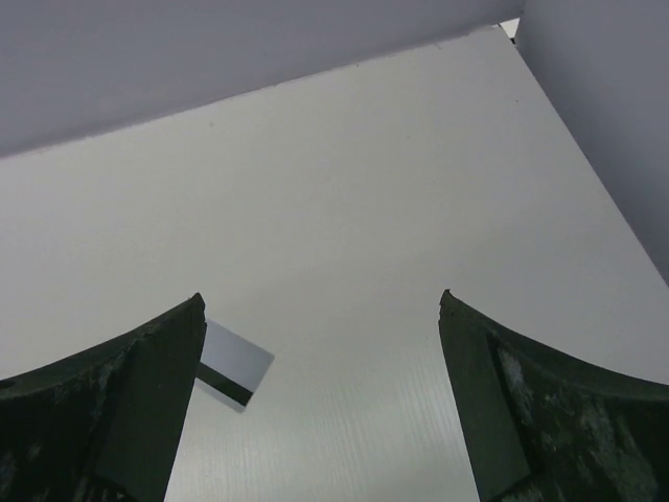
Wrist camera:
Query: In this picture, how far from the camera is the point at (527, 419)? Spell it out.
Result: eight centimetres
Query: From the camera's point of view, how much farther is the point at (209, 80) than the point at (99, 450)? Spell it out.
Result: forty-one centimetres
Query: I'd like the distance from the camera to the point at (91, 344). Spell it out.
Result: thirty-eight centimetres
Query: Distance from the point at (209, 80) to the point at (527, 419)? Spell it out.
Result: fifty-one centimetres
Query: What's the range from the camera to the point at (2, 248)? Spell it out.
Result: forty-four centimetres
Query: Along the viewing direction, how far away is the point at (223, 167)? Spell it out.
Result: forty-five centimetres
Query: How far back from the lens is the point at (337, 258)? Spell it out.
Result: thirty-eight centimetres
